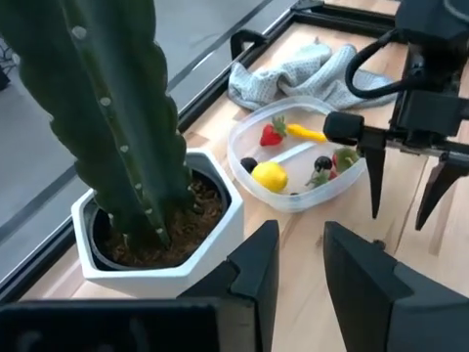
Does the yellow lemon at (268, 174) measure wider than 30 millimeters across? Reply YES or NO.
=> YES
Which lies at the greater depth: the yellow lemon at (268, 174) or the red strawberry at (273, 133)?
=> red strawberry
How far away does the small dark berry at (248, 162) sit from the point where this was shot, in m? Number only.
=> 0.457
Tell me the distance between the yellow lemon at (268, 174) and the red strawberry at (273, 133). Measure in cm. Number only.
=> 10.1
